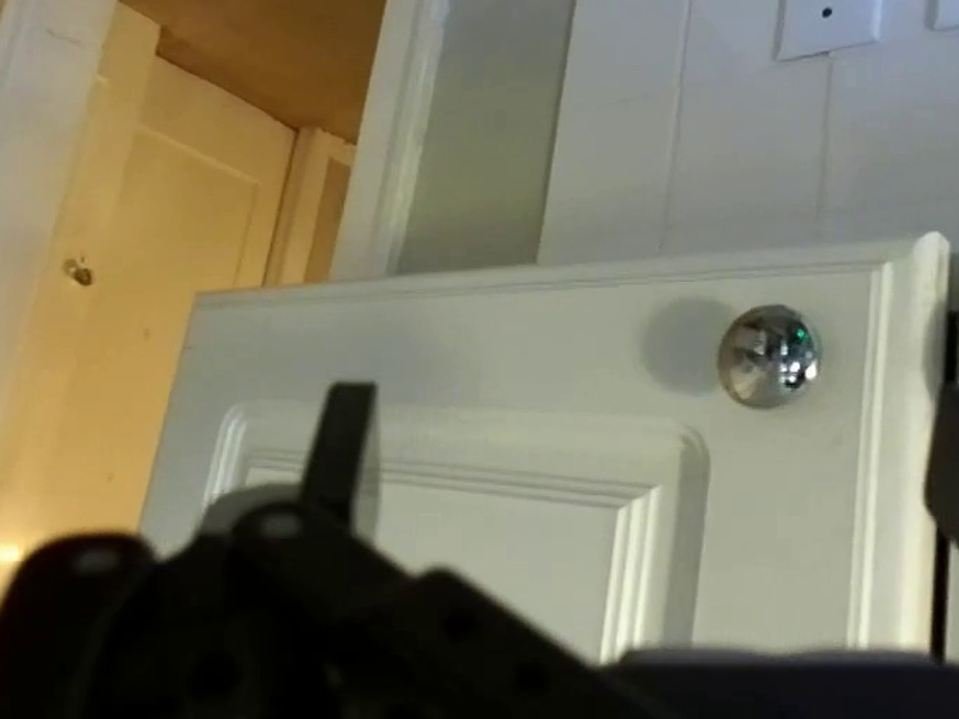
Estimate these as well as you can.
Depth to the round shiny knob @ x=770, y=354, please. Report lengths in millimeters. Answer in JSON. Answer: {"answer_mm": 289}
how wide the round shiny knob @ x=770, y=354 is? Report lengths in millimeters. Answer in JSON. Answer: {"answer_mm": 29}
